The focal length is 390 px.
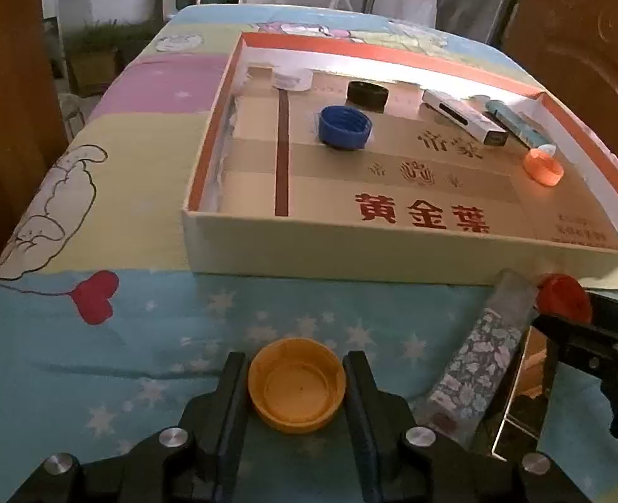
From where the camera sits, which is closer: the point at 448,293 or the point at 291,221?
the point at 291,221

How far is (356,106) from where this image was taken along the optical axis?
0.257 metres

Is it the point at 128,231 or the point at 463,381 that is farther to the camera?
the point at 128,231

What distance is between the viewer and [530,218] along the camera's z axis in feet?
0.686

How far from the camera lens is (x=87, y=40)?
4.758ft

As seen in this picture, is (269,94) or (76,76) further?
(76,76)

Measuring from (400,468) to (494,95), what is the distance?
0.356 metres

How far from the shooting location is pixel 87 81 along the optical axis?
58.18 inches

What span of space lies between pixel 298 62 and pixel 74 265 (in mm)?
245

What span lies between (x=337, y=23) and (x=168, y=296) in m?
0.463

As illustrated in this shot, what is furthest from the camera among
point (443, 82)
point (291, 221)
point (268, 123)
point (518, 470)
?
point (443, 82)

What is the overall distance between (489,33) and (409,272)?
129.7 cm

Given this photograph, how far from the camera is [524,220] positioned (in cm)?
20.7

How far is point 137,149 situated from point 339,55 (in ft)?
0.623

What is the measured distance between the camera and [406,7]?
3.935 ft

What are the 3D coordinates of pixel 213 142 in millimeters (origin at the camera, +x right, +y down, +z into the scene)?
(-46, -53, 179)

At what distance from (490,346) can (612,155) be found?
395 mm

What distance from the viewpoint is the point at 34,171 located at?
0.174 metres

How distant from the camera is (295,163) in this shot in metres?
0.203

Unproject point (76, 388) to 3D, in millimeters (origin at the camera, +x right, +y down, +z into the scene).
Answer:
(-80, 47, 110)

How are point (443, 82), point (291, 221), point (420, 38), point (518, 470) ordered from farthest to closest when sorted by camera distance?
1. point (420, 38)
2. point (443, 82)
3. point (291, 221)
4. point (518, 470)

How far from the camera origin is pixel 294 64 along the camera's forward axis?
0.986 ft

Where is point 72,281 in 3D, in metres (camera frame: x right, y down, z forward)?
(-0.097, 0.012, 0.138)
